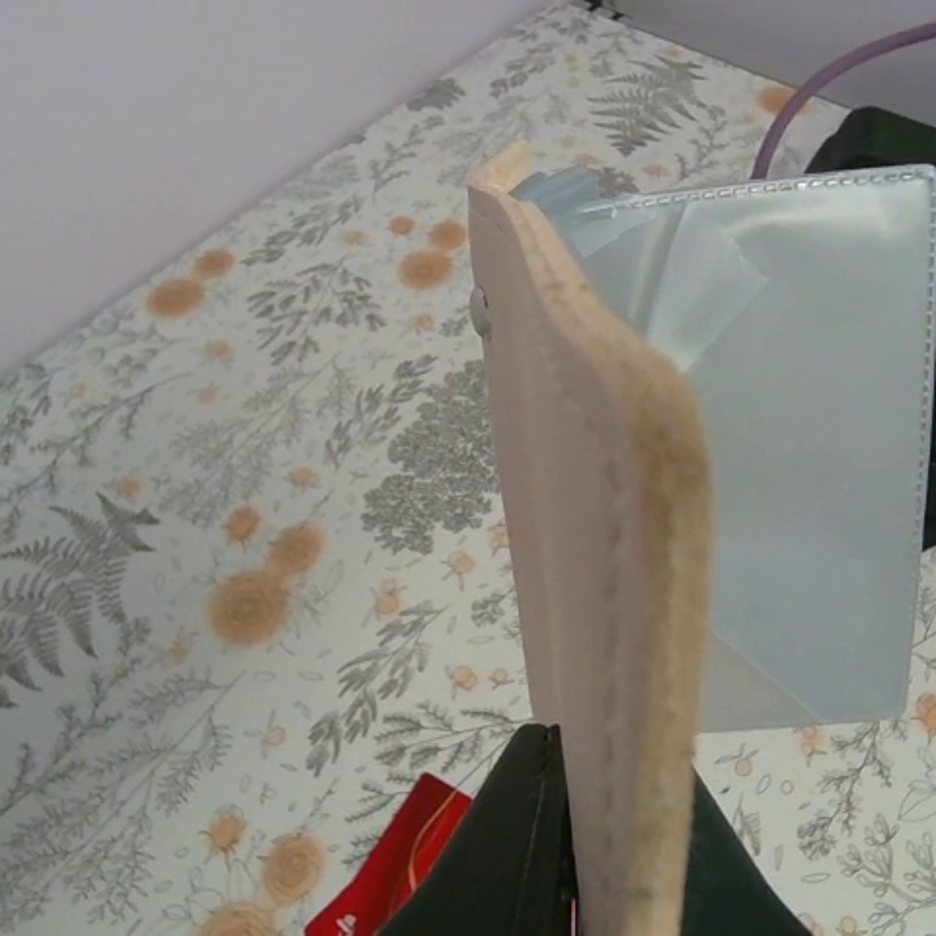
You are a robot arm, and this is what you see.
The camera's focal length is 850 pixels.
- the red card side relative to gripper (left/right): Left.
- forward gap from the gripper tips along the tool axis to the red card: 21.2 cm.
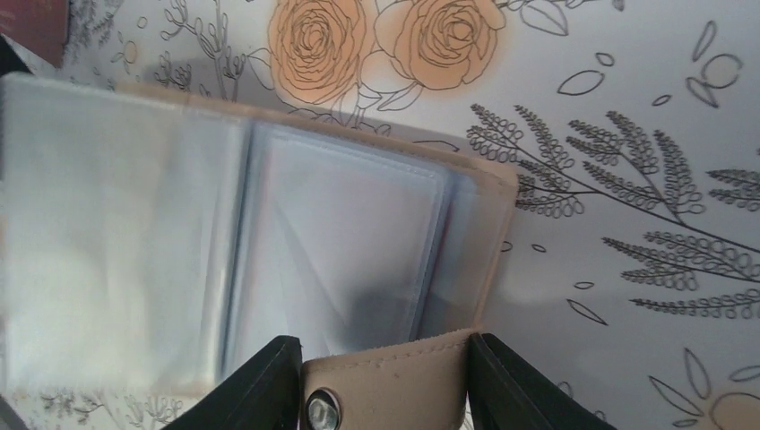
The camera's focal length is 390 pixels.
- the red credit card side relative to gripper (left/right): Left.
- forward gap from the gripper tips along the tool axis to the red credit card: 13.9 cm.
